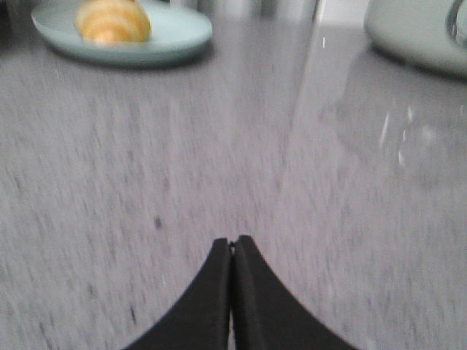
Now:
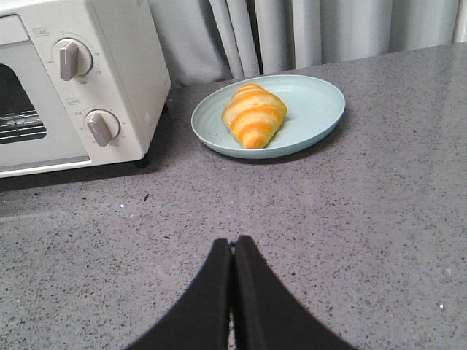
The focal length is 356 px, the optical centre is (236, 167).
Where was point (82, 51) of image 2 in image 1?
out of view
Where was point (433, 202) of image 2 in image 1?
[279, 112]
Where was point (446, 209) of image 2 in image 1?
[290, 117]
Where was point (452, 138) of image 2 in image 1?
[302, 75]
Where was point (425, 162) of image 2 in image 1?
[278, 87]
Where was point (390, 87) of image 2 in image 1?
[256, 37]
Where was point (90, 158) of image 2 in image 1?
out of view
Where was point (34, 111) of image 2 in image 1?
out of view
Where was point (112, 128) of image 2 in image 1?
out of view
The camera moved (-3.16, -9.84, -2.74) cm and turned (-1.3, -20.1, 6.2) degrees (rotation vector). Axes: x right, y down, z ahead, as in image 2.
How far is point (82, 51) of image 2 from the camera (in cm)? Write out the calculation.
Same point in image 1: out of view, so can't triangulate
Depth ≈ 33.8 cm
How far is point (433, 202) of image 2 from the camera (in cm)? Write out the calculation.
Same point in image 1: (279, 112)
Lens distortion: small
Without the rotation = (279, 112) rotated by (1.3, 20.1, -6.2) degrees = (410, 85)
Parallax in y = 85 - 202 = -117 px
Pixels from centre = 85 - 167 = -82 px
Depth = (focal length · move down - pixels from centre · move ahead) / parallax = (356 · (-9.84) - (-82) · (-2.74)) / (-117) = (-3503.04 - 224.68) / (-117) = -3727.72 / (-117) = 31.9 cm
